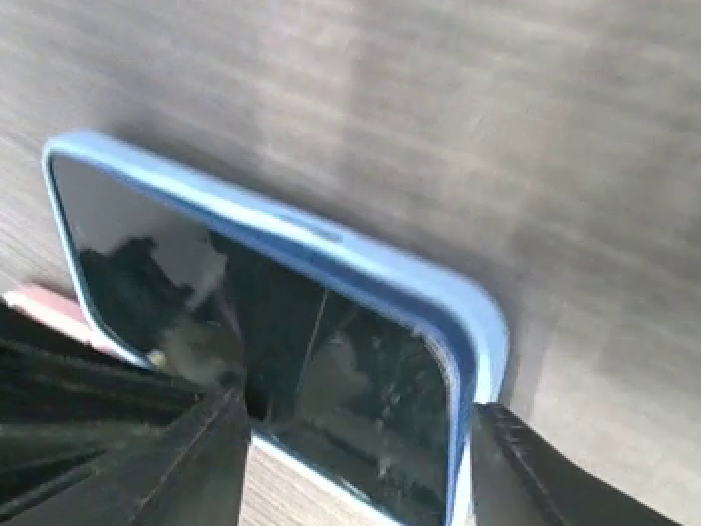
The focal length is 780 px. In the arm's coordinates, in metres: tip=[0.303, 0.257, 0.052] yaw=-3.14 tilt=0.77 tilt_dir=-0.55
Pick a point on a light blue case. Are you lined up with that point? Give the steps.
Light blue case: at (480, 335)
Where the gripper would land if lowered straight down: (436, 359)
Error right in the image ≈ 0.008 m
Error up in the image ≈ 0.007 m
Image right, in the arm's axes = (cos(yaw), sin(yaw)) = (cos(-3.14), sin(-3.14)) = (-1.000, -0.002)
Image up, in the arm's axes = (-sin(yaw), cos(yaw)) = (0.002, -1.000)
Move = error right * image right + error up * image up = 0.008 * (-1.000, -0.002) + 0.007 * (0.002, -1.000) = (-0.008, -0.007) m
Target = tip + move = (0.303, 0.257) + (-0.008, -0.007) = (0.295, 0.250) m
Distance to move = sqrt((-0.008)^2 + (-0.007)^2) = 0.011 m
Lined up (within 0.02 m)? 0.011 < 0.02, so yes
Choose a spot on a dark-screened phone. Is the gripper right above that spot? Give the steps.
Dark-screened phone: at (257, 335)
Where the gripper would land if lowered straight down: (436, 359)
Error right in the image ≈ -0.057 m
Error up in the image ≈ -0.015 m (as if seen from straight overhead; perspective puts the point's pixel above the landing spot)
Image right, in the arm's axes = (cos(yaw), sin(yaw)) = (cos(-3.14), sin(-3.14)) = (-1.000, -0.002)
Image up, in the arm's axes = (-sin(yaw), cos(yaw)) = (0.002, -1.000)
Move = error right * image right + error up * image up = -0.057 * (-1.000, -0.002) + (-0.015) * (0.002, -1.000) = (0.057, 0.015) m
Target = tip + move = (0.303, 0.257) + (0.057, 0.015) = (0.360, 0.272) m
Distance to move = sqrt(0.057^2 + 0.015^2) = 0.059 m
Lined up (within 0.02 m)? 0.059 >= 0.02, so no
